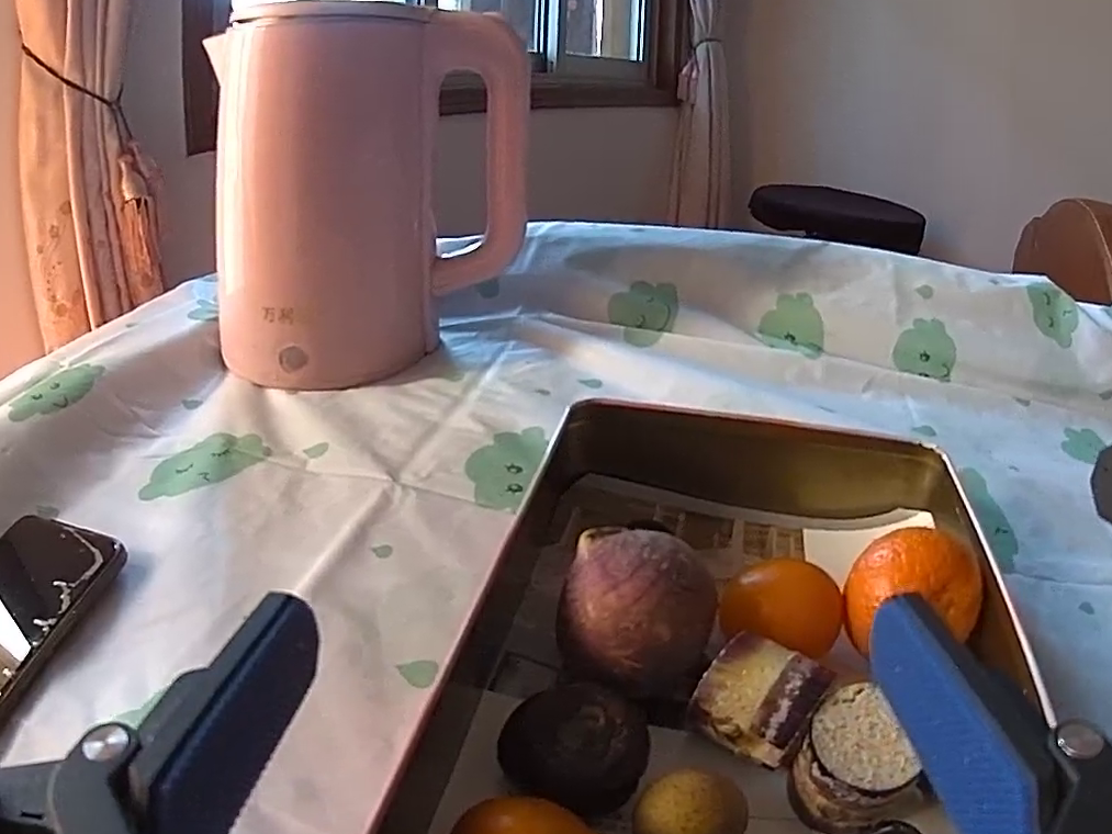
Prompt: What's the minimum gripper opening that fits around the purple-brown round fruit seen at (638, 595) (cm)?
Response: 4.1 cm

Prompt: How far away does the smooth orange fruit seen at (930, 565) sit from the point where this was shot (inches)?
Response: 7.0 in

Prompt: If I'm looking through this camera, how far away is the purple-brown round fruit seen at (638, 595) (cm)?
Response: 16.7 cm

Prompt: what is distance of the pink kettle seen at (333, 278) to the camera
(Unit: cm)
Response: 33.8 cm

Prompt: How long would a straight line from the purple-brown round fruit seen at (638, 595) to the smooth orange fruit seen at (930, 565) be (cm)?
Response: 8.9 cm

